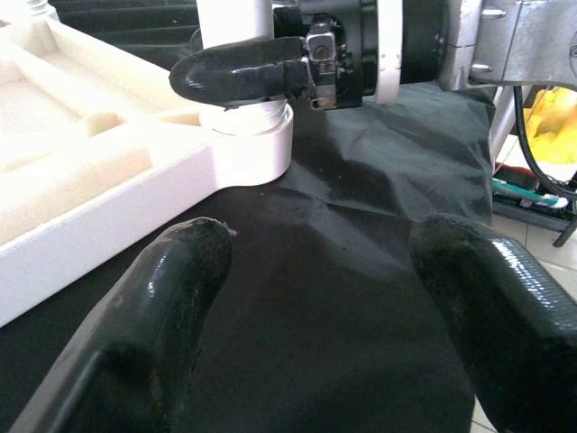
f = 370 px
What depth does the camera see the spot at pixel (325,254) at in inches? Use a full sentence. Along the camera's viewing axis, the spot at pixel (325,254) is 7.5 inches out.
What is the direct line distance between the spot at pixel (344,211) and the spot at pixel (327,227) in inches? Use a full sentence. Measured point to point, the spot at pixel (344,211) and the spot at pixel (327,227) are 0.7 inches apart.
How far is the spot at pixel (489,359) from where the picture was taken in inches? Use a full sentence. In camera coordinates, the spot at pixel (489,359) has a depth of 2.7 inches.
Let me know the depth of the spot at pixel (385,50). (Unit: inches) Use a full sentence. The spot at pixel (385,50) lies at roughly 6.3 inches from the camera.
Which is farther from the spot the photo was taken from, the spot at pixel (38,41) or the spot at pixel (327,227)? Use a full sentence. Given the spot at pixel (38,41) and the spot at pixel (327,227), the farther one from the lens is the spot at pixel (38,41).
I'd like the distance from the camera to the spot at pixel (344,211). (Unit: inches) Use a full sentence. In this image, the depth of the spot at pixel (344,211) is roughly 8.4 inches.
